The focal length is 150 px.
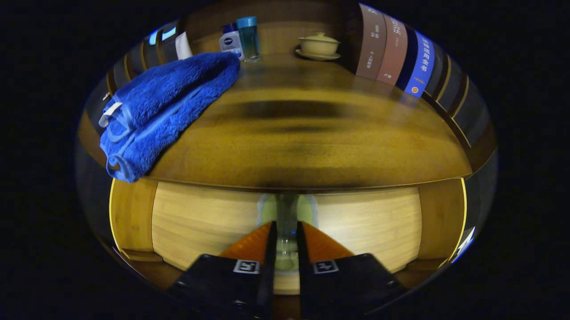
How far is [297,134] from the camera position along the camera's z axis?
3.58 inches

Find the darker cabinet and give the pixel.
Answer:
[131, 214]

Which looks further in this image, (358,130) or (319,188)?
(358,130)

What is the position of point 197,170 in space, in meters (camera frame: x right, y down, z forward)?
(-0.057, 0.003, 0.078)

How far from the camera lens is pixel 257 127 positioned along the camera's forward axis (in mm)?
95

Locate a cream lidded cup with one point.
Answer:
(319,45)

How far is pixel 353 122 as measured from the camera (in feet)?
0.320

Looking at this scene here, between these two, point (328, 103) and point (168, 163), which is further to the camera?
point (328, 103)

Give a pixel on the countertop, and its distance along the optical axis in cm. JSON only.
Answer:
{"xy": [311, 142], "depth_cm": 8.7}

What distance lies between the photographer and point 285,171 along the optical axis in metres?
0.077

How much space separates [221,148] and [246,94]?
0.074 m

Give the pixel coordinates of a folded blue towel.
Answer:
(164, 107)

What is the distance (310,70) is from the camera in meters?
0.158

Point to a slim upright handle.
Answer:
(287, 214)

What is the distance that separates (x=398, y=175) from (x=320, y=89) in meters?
0.114

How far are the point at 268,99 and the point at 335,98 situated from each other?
0.061 meters

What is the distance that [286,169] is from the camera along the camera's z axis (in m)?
0.078

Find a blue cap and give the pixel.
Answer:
(247, 22)

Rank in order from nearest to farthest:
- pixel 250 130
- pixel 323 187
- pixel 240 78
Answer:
pixel 323 187
pixel 250 130
pixel 240 78

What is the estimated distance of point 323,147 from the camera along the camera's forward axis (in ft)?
0.280

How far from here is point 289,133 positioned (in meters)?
0.091

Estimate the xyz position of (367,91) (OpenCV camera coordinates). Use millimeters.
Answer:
(90, -98, 128)

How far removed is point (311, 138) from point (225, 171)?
5.6 centimetres
